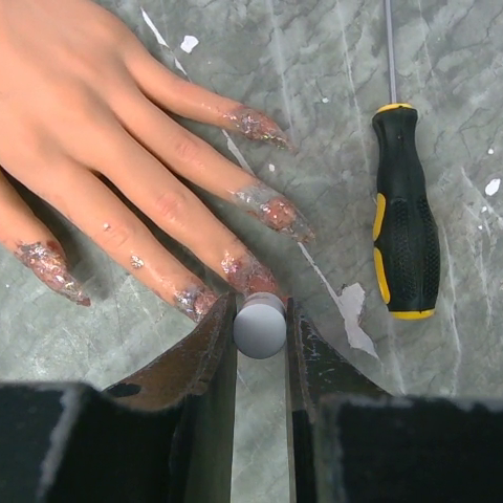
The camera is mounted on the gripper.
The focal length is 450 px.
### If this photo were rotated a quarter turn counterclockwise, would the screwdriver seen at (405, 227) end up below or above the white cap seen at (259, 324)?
Above.

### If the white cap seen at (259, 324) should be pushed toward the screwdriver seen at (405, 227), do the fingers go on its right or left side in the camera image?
Left.

